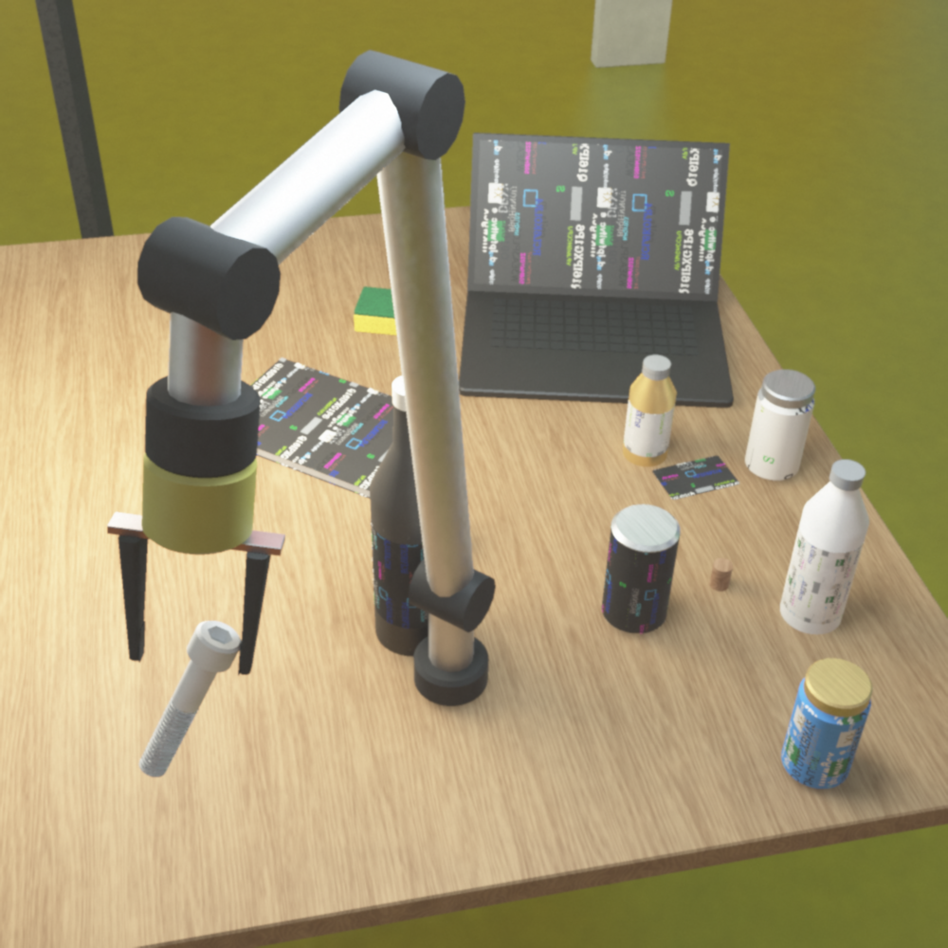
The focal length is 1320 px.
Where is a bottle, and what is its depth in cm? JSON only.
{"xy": [649, 414], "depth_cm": 146.7}
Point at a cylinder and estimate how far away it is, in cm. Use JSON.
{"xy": [720, 574], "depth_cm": 135.0}
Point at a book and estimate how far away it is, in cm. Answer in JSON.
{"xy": [323, 425], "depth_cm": 154.3}
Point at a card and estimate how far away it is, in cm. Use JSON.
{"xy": [695, 477], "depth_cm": 150.2}
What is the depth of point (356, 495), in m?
1.47
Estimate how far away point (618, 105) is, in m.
4.24
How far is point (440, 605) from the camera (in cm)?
116.5
